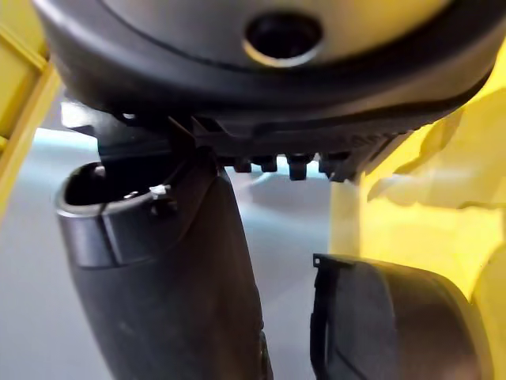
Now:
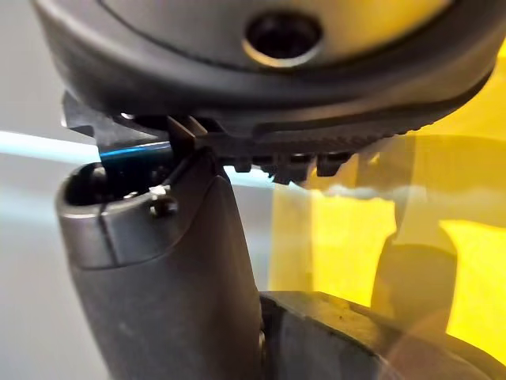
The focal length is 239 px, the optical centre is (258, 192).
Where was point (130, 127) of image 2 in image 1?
moved
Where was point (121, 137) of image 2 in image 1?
moved
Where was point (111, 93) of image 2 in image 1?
on the gripper
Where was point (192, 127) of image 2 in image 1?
on the gripper
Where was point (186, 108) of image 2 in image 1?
on the gripper
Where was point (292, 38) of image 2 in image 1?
on the gripper
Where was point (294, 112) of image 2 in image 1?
on the gripper
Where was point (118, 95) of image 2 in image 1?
on the gripper
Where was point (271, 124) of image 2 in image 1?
on the gripper
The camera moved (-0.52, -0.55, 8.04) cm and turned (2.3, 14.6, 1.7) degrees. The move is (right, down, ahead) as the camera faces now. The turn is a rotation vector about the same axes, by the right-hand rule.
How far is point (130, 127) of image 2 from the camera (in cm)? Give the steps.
Same point in image 1: it moved, so can't triangulate
Estimated depth ~ 6.6 cm
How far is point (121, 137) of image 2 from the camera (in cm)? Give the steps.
Same point in image 1: it moved, so can't triangulate
Estimated depth ~ 6.5 cm
